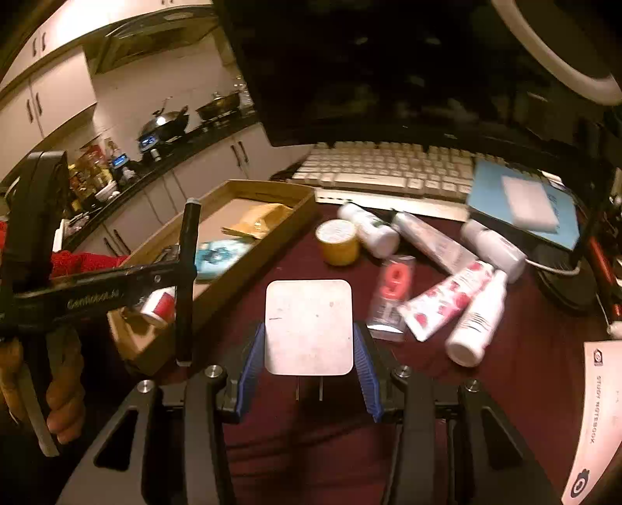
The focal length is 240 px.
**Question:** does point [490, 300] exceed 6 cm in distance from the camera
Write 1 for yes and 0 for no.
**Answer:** 1

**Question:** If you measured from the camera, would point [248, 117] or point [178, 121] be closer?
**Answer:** point [178, 121]

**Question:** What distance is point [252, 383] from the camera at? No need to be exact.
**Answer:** 9 cm

